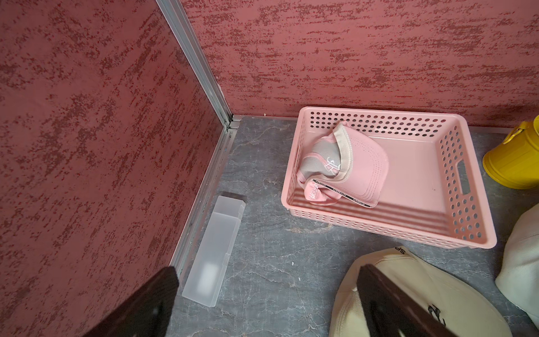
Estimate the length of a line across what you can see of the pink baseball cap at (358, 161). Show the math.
Physical size ≈ 16.4 cm
Opposite edges: (335, 202), (371, 139)
Size in the image = √((371 − 335)² + (202 − 139)²) = 73 px
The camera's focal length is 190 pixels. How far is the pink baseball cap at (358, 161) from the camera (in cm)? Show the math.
Depth = focal length × physical size ÷ size in the image = 190 × 16.4 ÷ 73 = 42.7 cm
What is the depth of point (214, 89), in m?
0.56
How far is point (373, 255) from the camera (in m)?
0.33
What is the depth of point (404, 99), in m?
0.47
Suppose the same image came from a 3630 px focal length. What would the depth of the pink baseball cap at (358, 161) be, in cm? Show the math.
Depth = focal length × physical size ÷ size in the image = 3630 × 16.4 ÷ 73 = 815.5 cm
